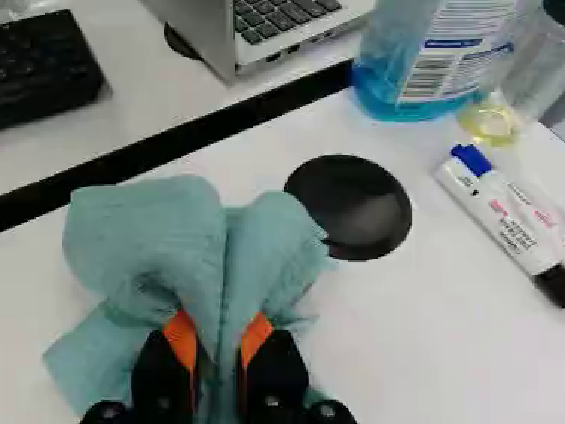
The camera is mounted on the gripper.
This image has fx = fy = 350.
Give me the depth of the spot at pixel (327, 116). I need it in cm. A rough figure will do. 31 cm
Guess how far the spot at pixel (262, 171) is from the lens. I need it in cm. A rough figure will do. 27 cm
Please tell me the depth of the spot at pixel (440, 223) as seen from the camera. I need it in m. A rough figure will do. 0.27 m
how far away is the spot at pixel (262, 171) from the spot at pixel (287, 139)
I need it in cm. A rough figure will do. 4 cm
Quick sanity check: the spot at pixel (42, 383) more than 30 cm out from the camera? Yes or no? No
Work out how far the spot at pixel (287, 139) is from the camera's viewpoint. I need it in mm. 295 mm
